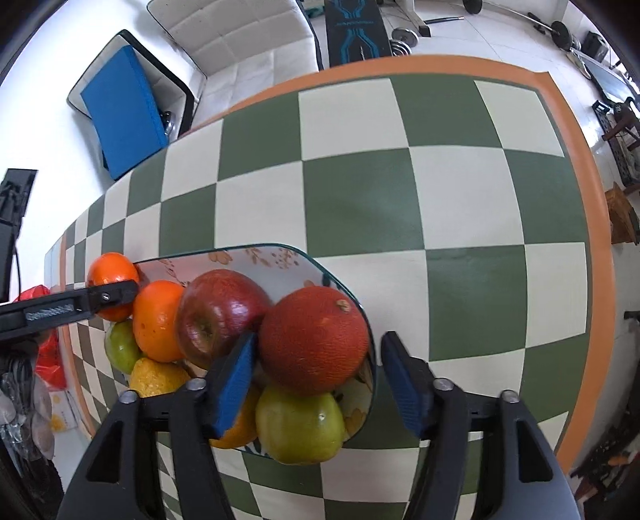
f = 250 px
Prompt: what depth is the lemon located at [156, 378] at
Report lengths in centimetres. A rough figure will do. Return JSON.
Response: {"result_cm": 14}

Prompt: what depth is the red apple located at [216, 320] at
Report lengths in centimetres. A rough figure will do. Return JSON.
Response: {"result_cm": 12}

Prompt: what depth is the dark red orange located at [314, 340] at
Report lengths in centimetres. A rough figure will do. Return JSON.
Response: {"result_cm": 10}

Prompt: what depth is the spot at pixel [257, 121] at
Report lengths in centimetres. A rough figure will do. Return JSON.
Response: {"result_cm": 19}

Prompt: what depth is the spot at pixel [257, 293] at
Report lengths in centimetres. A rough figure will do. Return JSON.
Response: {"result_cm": 14}

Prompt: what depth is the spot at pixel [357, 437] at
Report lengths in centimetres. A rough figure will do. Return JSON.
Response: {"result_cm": 16}

